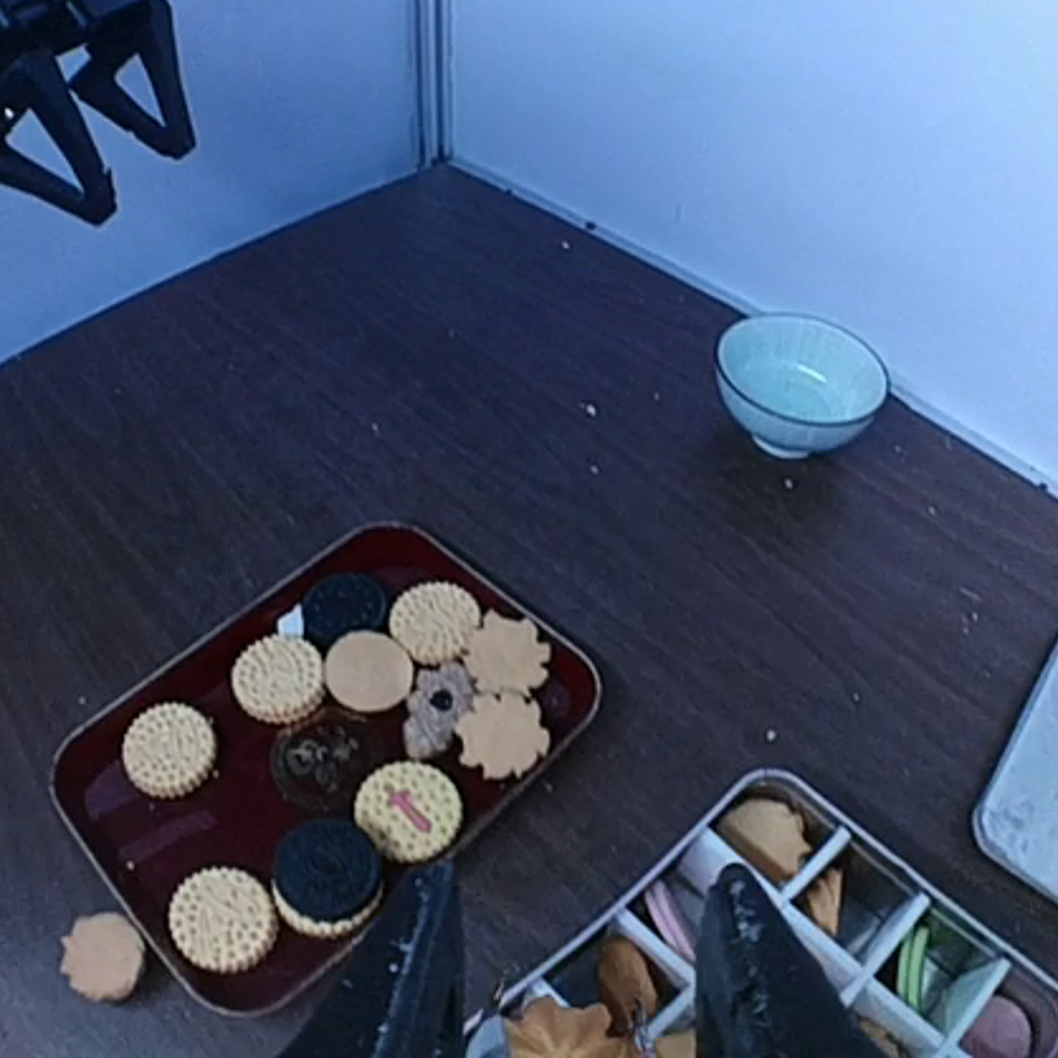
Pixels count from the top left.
Is the flower-shaped cookie at 507,659 narrow enough for gripper fingers that max out at 1.6 cm? Return a boolean.
Answer:
false
Which direction, right or left, gets the dark red tray at 145,844 over to the flower-shaped cookie at 507,659?
Answer:
right
Please state whether the flower-shaped cookie at 507,659 is down or up from the dark red tray at 145,844 in the image frame.
Answer:
up
